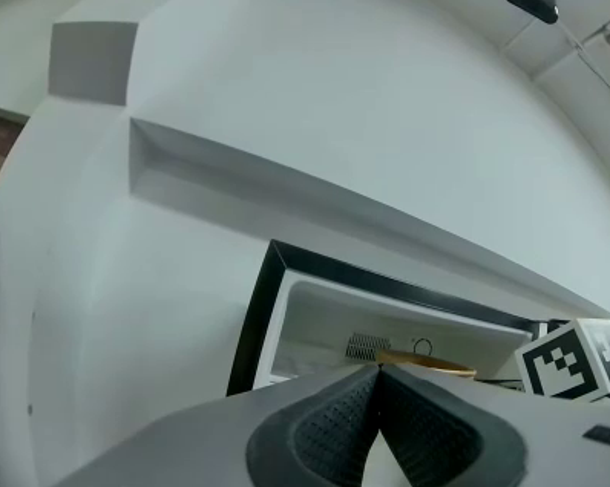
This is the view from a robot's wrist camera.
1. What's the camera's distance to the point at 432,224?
I'd estimate 55 cm.
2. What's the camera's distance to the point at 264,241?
I'd estimate 67 cm.
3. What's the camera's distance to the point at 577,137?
I'd estimate 83 cm.
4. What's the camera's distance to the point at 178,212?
I'd estimate 66 cm.
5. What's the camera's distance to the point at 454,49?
I'd estimate 75 cm.
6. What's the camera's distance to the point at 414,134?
I'd estimate 59 cm.
